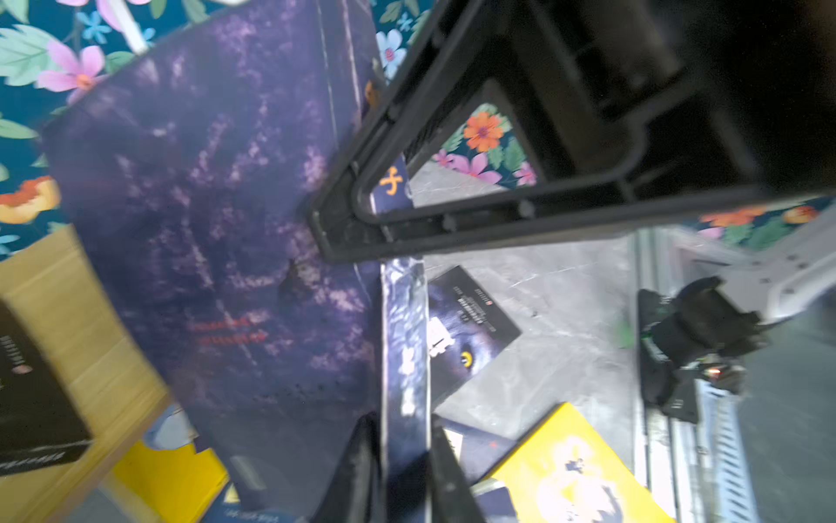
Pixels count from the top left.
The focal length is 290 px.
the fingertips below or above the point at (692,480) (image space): above
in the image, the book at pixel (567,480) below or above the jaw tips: below
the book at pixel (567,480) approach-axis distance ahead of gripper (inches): 6
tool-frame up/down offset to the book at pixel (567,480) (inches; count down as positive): 11
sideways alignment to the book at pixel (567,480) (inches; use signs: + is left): -8
